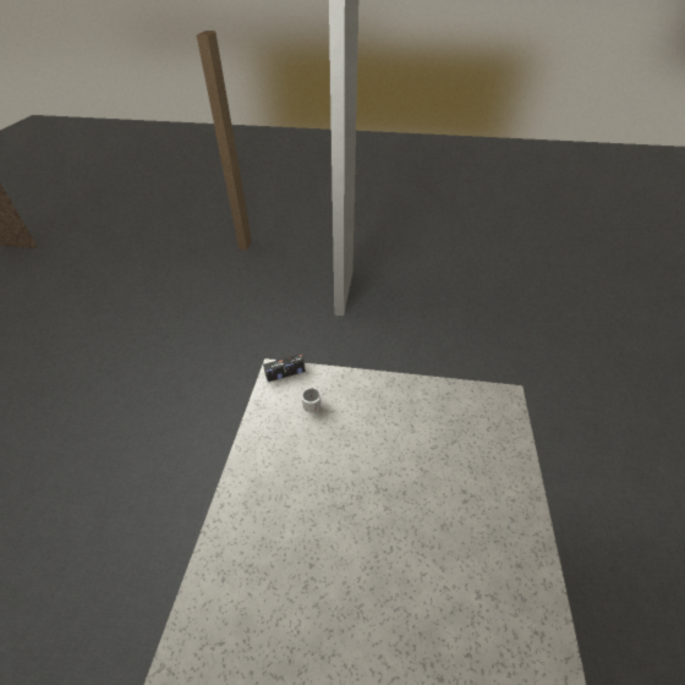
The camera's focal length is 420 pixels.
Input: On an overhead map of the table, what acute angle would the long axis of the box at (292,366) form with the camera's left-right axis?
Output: 21°.
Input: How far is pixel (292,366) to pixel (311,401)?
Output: 14.6 centimeters.
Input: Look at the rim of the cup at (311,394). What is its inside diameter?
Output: 4.5 centimeters.
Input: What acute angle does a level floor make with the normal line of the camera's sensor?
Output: 45°.
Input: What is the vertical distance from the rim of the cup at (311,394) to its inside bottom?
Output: 4.2 centimeters.
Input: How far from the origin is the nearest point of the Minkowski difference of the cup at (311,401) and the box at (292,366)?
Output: 9.6 centimeters.
